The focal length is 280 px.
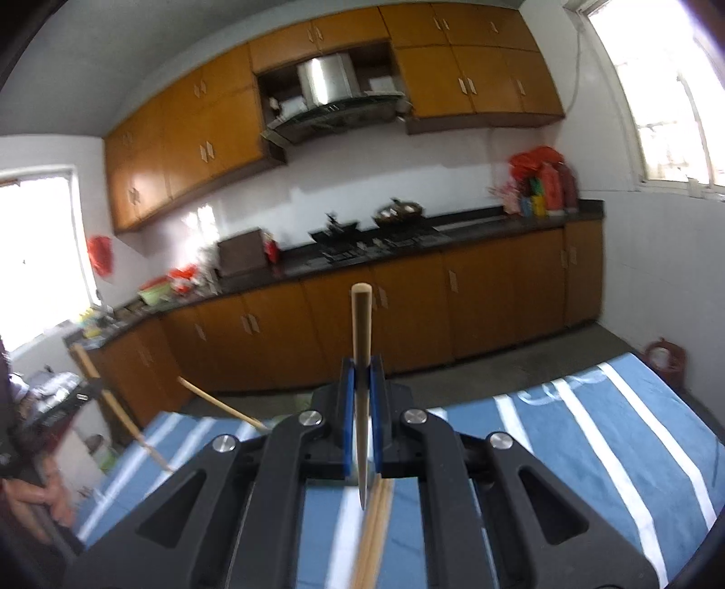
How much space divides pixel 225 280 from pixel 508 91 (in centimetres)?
232.4

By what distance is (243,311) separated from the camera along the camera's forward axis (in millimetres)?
1522

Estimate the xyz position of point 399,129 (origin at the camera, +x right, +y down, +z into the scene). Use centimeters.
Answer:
(26.9, -116.1, 168.9)

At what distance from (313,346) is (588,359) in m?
1.651

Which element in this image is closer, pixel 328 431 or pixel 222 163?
pixel 328 431

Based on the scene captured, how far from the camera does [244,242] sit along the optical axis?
192.5 cm

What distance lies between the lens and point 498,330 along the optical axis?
58.71 inches

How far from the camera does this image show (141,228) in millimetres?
1905

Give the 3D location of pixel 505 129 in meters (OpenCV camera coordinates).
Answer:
(1.085, -1.247, 1.610)

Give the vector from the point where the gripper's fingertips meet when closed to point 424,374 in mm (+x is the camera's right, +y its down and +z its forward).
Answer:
(377, 441, 1467)

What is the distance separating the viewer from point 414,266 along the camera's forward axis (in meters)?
1.403

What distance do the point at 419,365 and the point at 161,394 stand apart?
1.703 meters

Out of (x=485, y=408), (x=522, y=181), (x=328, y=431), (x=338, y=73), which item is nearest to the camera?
(x=328, y=431)

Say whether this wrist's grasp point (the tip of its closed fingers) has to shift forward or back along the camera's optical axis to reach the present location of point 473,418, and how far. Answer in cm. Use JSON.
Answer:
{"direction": "forward", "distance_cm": 30.2}

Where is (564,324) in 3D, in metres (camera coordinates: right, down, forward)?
(1.321, 0.190, 1.449)

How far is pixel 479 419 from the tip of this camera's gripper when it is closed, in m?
0.404

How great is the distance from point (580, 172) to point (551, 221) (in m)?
0.555

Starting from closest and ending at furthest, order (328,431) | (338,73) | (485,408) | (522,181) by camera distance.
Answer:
(328,431) < (485,408) < (338,73) < (522,181)

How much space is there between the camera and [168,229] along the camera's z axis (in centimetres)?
198.6

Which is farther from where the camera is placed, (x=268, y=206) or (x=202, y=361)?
(x=268, y=206)

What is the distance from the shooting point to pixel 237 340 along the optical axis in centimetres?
158.6

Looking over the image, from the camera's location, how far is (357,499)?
0.327 metres

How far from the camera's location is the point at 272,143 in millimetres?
1531

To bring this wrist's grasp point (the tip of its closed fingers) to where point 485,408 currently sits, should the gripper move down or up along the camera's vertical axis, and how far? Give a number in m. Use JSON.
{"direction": "down", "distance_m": 0.172}

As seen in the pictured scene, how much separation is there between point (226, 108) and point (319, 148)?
2.406 feet

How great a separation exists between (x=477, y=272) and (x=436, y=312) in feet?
1.030

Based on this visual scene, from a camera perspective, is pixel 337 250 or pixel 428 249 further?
pixel 337 250
